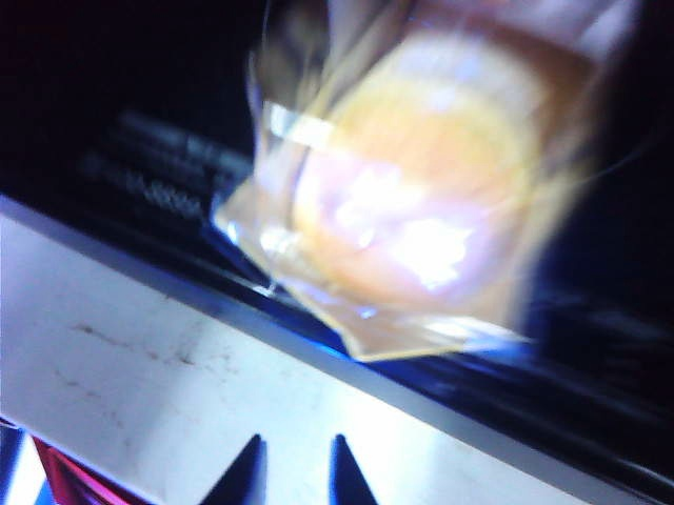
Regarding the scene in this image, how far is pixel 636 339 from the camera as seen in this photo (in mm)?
131

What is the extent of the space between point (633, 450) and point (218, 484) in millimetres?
105

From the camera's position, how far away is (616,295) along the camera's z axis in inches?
5.34

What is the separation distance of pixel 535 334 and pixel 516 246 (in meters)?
0.026

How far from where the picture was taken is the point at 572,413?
0.417ft

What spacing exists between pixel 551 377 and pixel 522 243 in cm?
3.8

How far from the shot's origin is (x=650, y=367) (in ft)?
0.422

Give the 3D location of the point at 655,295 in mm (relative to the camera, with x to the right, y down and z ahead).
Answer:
(87, 12, 135)

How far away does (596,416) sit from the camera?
126mm

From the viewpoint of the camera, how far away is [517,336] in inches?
5.31

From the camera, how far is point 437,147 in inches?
6.16

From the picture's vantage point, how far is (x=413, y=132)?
0.515ft

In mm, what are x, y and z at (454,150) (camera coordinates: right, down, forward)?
(36, -33, 156)

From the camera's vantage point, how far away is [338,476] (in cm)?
8.2

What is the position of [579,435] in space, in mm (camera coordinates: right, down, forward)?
(62, 48, 125)
